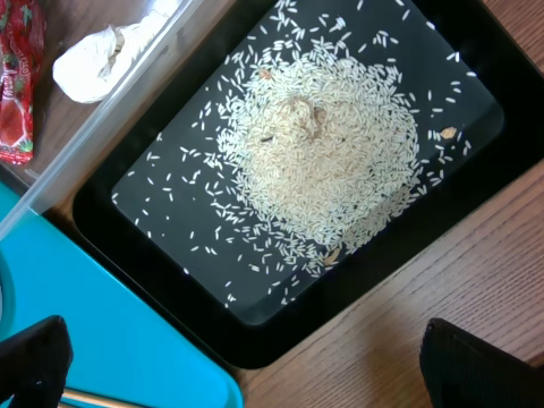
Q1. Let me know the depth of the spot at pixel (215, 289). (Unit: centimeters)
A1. 30.3 cm

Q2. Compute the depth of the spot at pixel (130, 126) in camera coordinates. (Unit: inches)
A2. 10.1 in

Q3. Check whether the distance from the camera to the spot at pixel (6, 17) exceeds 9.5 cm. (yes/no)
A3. yes

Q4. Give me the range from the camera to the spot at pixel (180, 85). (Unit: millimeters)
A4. 247 mm

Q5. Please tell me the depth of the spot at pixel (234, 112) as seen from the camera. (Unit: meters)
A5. 0.258 m

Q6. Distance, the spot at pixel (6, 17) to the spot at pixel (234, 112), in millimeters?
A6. 144 mm

